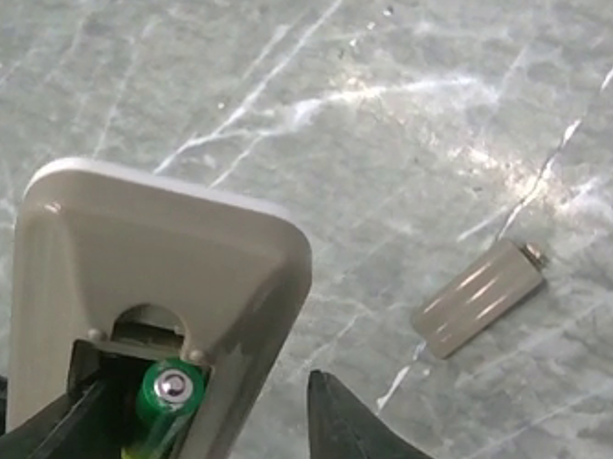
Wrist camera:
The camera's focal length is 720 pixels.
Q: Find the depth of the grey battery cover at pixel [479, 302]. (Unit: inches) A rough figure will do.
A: Close to 12 in.
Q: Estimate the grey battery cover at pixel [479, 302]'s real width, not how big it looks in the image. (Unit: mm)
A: Probably around 25 mm.
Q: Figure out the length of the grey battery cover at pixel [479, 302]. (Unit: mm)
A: Roughly 60 mm at its longest.
